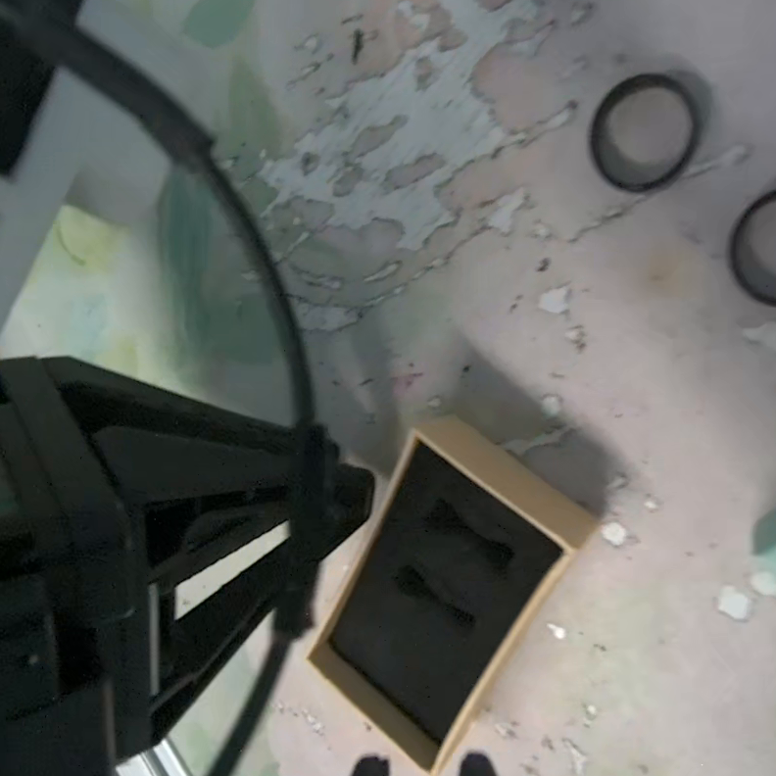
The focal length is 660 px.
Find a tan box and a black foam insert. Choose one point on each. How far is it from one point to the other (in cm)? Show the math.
Tan box: pixel (486, 464), depth ≈ 16.8 cm
Black foam insert: pixel (460, 562), depth ≈ 16.9 cm
Gap across the image ≈ 2.4 cm
Depth gap = 16.9 - 16.8 = 0.1 cm
Straight-line distance = sqrt(gap across the image^2 + depth gap^2) = sqrt(2.4^2 + 0.1^2) = 2.4 cm
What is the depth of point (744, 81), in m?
0.14
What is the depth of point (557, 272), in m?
0.17
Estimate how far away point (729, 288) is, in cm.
14.9
